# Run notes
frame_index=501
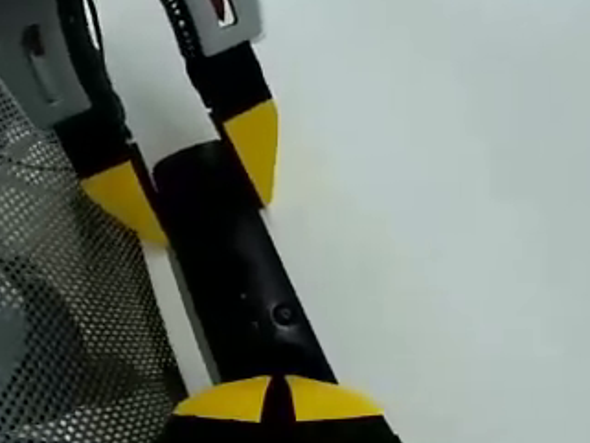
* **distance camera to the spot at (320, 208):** 17.1 cm
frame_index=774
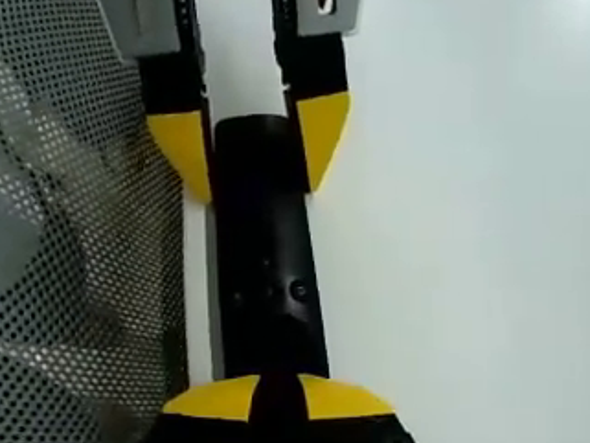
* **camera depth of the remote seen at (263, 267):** 14.6 cm
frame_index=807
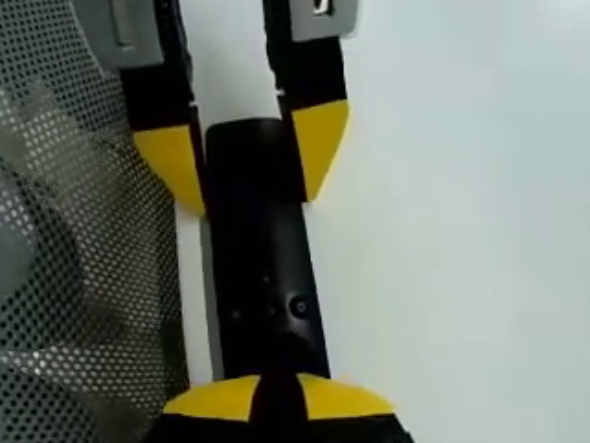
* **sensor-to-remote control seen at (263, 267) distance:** 14.2 cm
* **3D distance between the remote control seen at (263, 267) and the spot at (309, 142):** 4.9 cm
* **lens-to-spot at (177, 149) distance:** 13.3 cm
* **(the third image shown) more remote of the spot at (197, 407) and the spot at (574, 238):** The spot at (574, 238)
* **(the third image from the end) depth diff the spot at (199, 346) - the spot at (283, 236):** -2.2 cm
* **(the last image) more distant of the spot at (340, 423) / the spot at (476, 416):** The spot at (476, 416)
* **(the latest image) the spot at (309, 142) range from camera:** 14.0 cm
